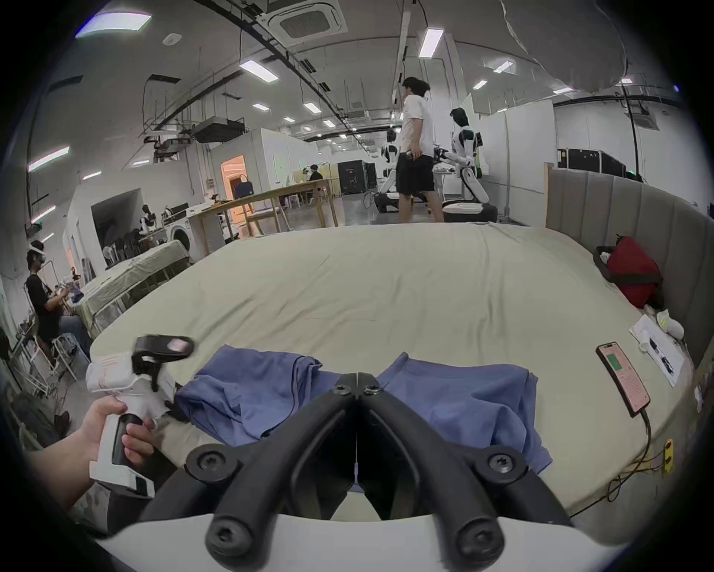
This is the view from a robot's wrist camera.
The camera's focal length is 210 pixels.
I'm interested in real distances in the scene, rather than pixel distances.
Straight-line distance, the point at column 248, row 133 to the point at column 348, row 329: 7.810 m.
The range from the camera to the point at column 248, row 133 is 5.142 m.
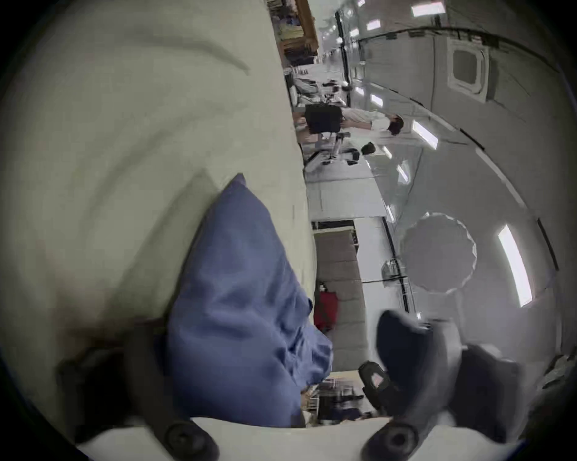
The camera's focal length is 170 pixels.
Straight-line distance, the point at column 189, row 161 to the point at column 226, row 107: 0.088 m.
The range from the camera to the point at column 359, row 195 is 3.146 m.
